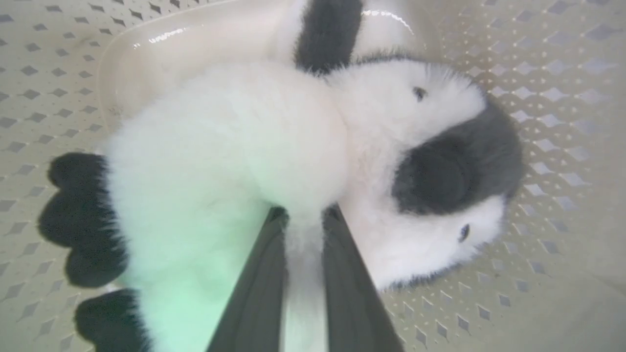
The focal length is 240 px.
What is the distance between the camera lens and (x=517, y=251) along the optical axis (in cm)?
13.1

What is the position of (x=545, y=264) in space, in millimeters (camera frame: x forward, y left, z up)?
(117, -121, -48)

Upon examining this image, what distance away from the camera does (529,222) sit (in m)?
0.127

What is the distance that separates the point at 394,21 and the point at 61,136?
0.753 ft

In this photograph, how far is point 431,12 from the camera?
15.3 centimetres

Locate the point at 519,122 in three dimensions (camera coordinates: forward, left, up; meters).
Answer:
(0.126, -0.115, 0.027)

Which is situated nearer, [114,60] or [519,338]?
[519,338]

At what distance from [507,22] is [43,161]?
0.859 ft

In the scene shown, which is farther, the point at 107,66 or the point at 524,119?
the point at 107,66

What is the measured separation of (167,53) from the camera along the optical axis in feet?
0.583

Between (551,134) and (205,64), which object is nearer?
(551,134)

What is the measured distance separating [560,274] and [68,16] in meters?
0.287

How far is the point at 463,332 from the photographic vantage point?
131 millimetres

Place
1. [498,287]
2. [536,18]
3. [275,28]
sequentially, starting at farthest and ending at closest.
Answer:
[275,28]
[498,287]
[536,18]

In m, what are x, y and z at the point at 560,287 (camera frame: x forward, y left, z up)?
(0.109, -0.123, -0.057)

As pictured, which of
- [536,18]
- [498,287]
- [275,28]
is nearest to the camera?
[536,18]

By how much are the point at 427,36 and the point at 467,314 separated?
182 millimetres

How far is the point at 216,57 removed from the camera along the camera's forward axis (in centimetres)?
18.1

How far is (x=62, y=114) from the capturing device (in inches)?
5.47

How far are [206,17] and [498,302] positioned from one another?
0.260m

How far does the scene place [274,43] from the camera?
0.575ft

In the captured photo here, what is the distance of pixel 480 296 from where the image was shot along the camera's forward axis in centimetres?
13.9

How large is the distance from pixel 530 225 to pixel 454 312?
0.220 feet
